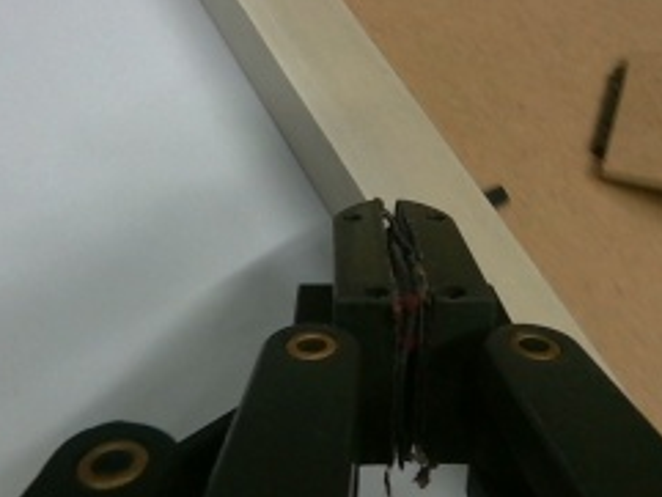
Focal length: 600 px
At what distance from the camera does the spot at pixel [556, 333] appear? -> 7.6cm
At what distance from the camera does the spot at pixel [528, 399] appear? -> 6.4cm
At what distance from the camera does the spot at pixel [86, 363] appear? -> 14.4cm
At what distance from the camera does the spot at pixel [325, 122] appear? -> 15.7cm
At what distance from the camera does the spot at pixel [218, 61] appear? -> 19.1cm
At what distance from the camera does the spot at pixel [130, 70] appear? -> 18.5cm
